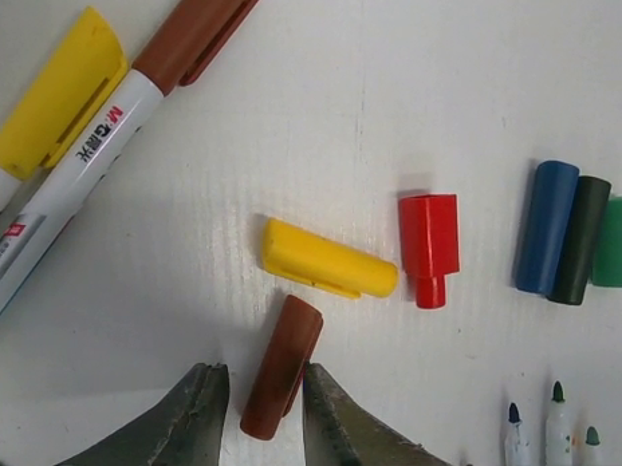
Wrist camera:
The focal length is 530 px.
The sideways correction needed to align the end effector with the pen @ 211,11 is 0.013 m left.
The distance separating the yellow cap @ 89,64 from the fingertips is 0.089 m.
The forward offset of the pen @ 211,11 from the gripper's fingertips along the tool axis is 0.053 m.
